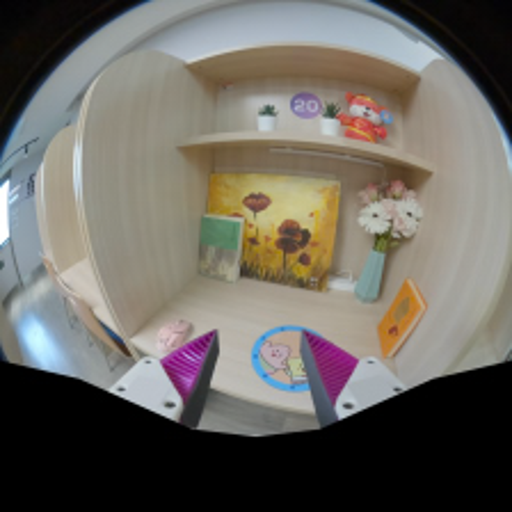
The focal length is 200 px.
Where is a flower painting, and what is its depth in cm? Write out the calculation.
Position in the image: (291, 220)
Endpoints: (264, 279), (276, 175)
Span in pixels = √((276 - 264)² + (279 - 175)²) = 105 px
Actual span ≈ 38.9 cm
Depth = focal length · actual span / span in pixels = 200 · 38.9 / 105 = 74.1 cm
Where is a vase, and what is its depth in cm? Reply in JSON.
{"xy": [369, 284], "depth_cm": 59.6}
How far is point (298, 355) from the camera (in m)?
0.46
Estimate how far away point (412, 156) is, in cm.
31.5
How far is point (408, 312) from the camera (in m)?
0.37
